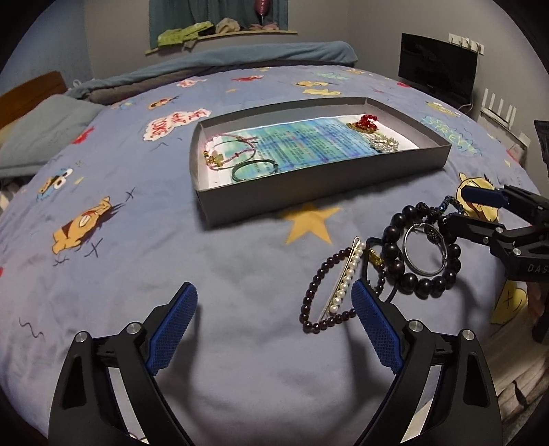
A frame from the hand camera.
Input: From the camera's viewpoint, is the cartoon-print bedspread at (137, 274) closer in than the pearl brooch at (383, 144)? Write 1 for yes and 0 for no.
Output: 1
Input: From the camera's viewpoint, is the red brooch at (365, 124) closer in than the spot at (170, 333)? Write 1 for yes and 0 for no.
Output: 0
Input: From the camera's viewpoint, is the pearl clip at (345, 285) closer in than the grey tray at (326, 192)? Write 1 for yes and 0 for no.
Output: 1
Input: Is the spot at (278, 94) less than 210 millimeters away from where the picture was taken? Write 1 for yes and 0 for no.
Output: 0
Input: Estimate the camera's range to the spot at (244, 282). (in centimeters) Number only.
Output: 13.7
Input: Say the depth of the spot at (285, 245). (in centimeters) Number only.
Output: 15.2
